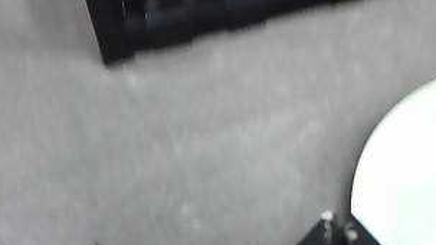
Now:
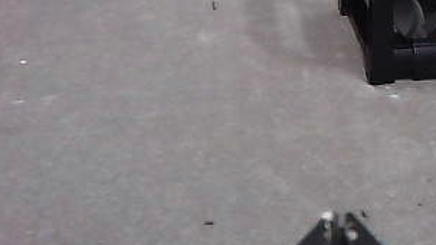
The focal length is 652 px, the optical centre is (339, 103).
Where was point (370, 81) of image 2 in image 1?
[105, 60]
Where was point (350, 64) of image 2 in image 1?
[81, 39]
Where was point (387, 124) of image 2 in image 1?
[125, 119]
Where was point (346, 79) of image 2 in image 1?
[76, 64]
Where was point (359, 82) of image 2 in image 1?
[91, 66]
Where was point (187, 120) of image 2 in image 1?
out of view
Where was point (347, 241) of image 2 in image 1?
on the gripper
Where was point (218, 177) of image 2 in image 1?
out of view
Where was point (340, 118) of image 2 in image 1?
[71, 121]
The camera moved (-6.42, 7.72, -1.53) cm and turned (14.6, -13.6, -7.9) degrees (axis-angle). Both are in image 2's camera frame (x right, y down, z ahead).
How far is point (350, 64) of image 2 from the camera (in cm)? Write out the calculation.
In image 1: (81, 39)
Lens distortion: small
With the camera's turn undone = (81, 39) rotated by (-14.6, 13.6, 7.9) degrees = (247, 183)
Shift in y = 183 - 64 = 119 px
Pixels from centre = 183 - 103 = 80 px
Depth = (focal length · move down - pixels from centre · move ahead) / shift = (652 · 7.72 - 80 · (-1.53)) / 119 = (5033.44 - (-122.4)) / 119 = 5155.84 / 119 = 43.3 cm
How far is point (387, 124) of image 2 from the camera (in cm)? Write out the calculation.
In image 1: (125, 119)
Lens distortion: small
With the camera's turn undone = (125, 119) rotated by (-14.6, 13.6, 7.9) degrees = (271, 266)
Shift in y = 266 - 124 = 142 px
Pixels from centre = 266 - 103 = 163 px
Depth = (focal length · move down - pixels from centre · move ahead) / shift = (652 · 7.72 - 163 · (-1.53)) / 142 = (5033.44 - (-249.39)) / 142 = 5282.83 / 142 = 37.2 cm
